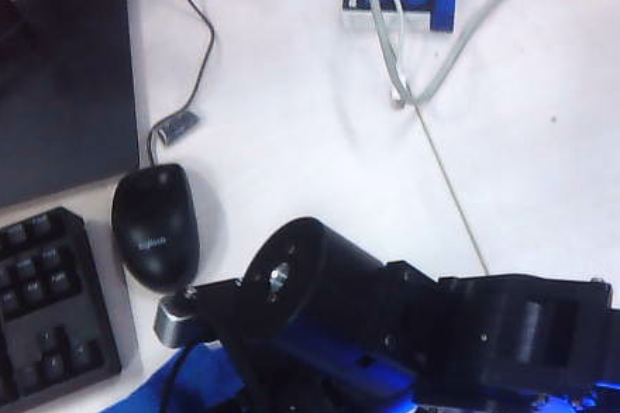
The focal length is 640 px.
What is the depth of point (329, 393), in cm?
32.8
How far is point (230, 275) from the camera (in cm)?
49.6
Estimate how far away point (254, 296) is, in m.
0.29
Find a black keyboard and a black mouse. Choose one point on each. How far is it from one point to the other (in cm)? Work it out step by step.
Black keyboard: pixel (6, 316), depth ≈ 46.1 cm
Black mouse: pixel (152, 212), depth ≈ 48.4 cm
Gap across the image ≈ 12.4 cm
Depth gap = 48.4 - 46.1 = 2.3 cm
Total distance = √(gap across the image² + depth gap²) = √(12.4² + 2.3²) = 12.6 cm
